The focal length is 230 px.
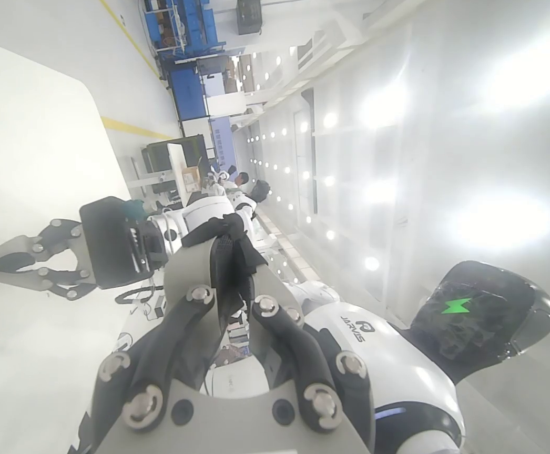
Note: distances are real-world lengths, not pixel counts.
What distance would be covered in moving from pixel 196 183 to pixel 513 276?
229.0cm

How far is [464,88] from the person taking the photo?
3944mm

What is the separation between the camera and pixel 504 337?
1.621ft

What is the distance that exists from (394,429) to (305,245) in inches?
259.44

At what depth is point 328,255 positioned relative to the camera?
654.0 centimetres

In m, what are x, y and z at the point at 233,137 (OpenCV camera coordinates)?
(-1.219, -2.446, 6.593)

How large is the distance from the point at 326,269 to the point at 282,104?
4607 millimetres

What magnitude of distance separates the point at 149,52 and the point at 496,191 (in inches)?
237.13

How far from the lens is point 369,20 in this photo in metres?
4.86

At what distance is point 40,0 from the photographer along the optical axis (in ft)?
4.88

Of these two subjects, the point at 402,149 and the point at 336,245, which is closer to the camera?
the point at 402,149

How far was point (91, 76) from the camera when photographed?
1979 millimetres

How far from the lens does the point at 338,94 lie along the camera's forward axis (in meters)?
5.74

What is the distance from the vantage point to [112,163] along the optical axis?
2.209 feet

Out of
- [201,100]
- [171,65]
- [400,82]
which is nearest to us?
[400,82]

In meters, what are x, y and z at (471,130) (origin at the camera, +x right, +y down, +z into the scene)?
(2.675, -1.310, 3.898)

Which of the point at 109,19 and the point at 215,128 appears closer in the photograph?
the point at 109,19

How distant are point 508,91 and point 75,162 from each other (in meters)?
4.78

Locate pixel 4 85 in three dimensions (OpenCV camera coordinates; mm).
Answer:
(-448, -234, 340)

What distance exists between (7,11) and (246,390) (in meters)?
2.22

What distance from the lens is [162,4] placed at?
13.950 ft

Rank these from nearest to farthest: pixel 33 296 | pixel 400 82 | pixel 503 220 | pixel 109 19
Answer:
pixel 33 296 < pixel 109 19 < pixel 503 220 < pixel 400 82
